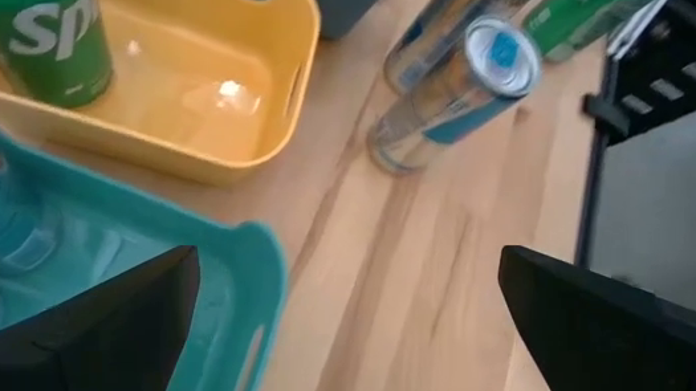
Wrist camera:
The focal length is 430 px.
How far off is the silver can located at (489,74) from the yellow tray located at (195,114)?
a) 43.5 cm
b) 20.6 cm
b
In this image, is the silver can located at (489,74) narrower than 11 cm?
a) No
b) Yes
b
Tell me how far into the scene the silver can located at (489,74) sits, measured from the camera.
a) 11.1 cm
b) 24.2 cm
b
